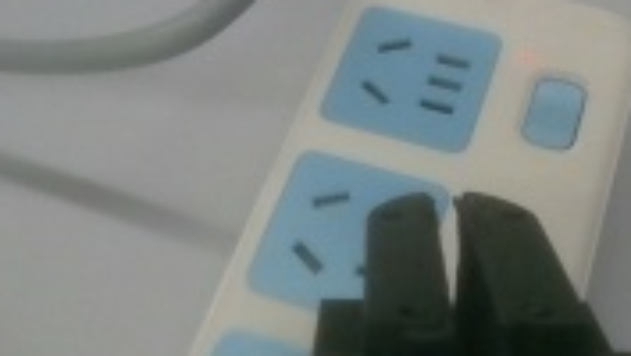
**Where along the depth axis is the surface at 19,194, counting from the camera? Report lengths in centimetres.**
It's roughly 21.0cm from the lens.

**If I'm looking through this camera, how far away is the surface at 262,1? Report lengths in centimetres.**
Roughly 23.2cm.

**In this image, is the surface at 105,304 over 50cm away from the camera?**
No.

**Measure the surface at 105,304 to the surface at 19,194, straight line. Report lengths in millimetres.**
It comes to 42mm.

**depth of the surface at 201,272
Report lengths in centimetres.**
The surface at 201,272 sits about 19.3cm away.

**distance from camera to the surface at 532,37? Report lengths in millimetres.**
Roughly 179mm from the viewpoint.

